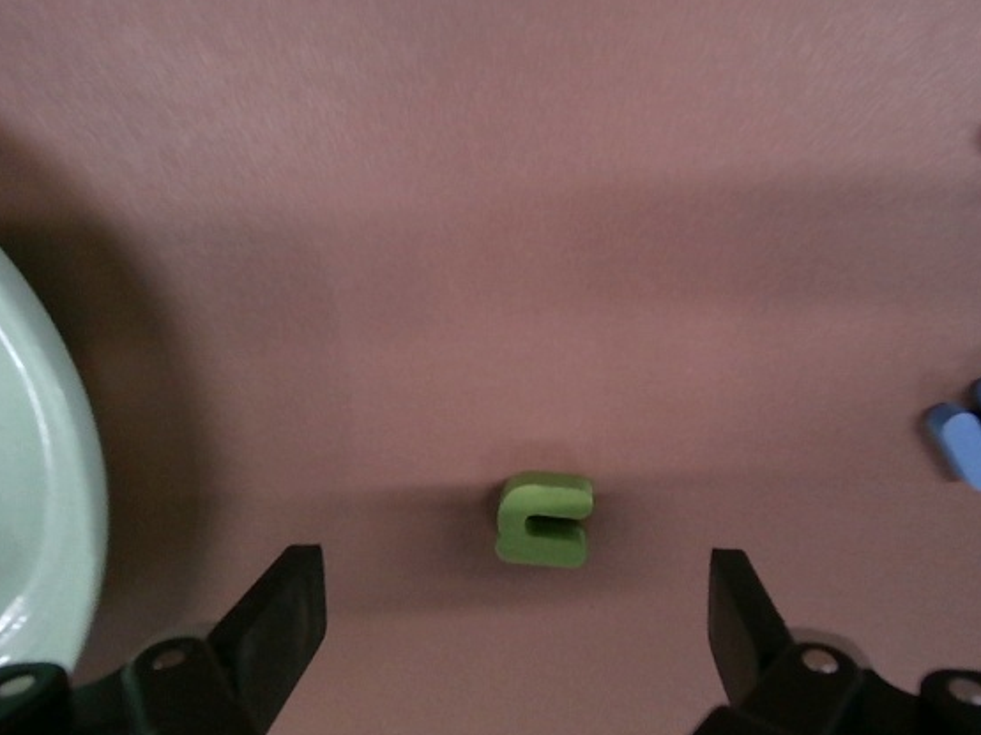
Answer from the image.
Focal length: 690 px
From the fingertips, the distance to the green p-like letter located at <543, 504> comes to 0.02 m.
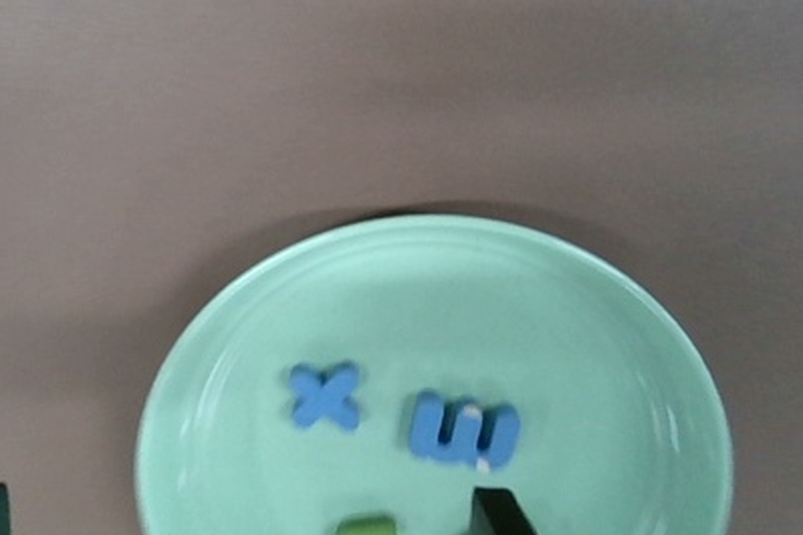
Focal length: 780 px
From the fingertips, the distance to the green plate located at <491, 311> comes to 0.14 m.
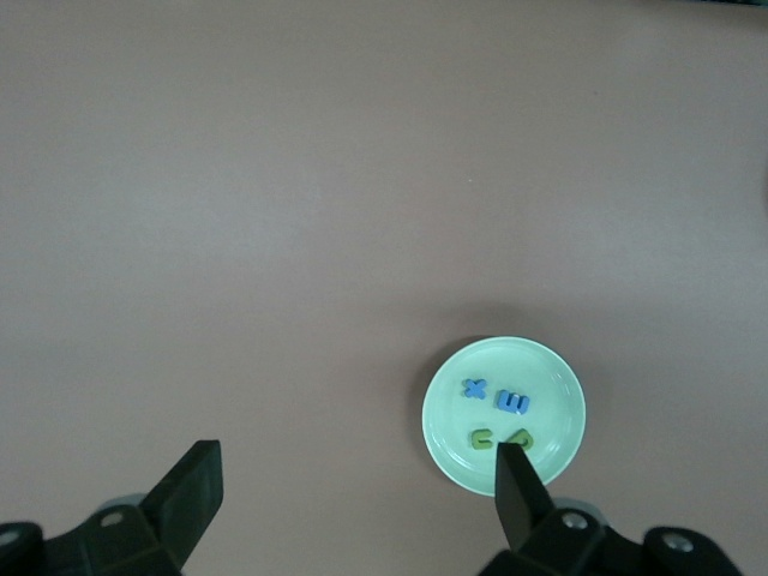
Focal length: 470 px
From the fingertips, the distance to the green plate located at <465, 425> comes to 0.45 m.
